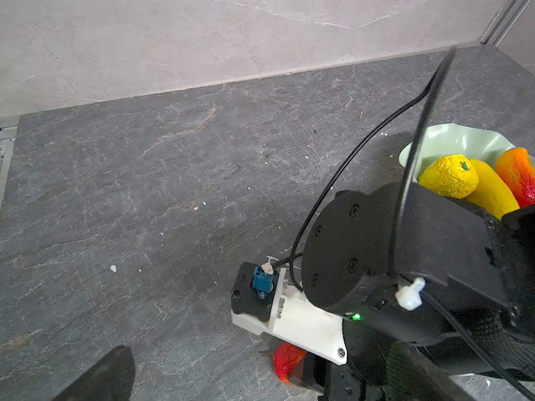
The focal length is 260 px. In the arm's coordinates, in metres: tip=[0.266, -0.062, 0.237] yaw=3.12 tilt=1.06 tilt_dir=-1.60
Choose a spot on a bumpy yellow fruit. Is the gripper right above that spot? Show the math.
Bumpy yellow fruit: at (449, 177)
Going straight down, the gripper lands at: (254, 393)
Error right in the image ~ 0.282 m
Error up in the image ~ 0.248 m
Image right, in the arm's axes = (cos(yaw), sin(yaw)) = (cos(3.12), sin(3.12)) = (-1.000, 0.022)
Image up, in the arm's axes = (-sin(yaw), cos(yaw)) = (-0.022, -1.000)
Move = error right * image right + error up * image up = 0.282 * (-1.000, 0.022) + 0.248 * (-0.022, -1.000) = (-0.287, -0.242) m
Goal = tip + move = (0.266, -0.062) + (-0.287, -0.242) = (-0.021, -0.304) m
Length of the move = sqrt((-0.287)**2 + (-0.242)**2) = 0.375 m
Lined up (within 0.02 m)? 0.375 >= 0.02, so no
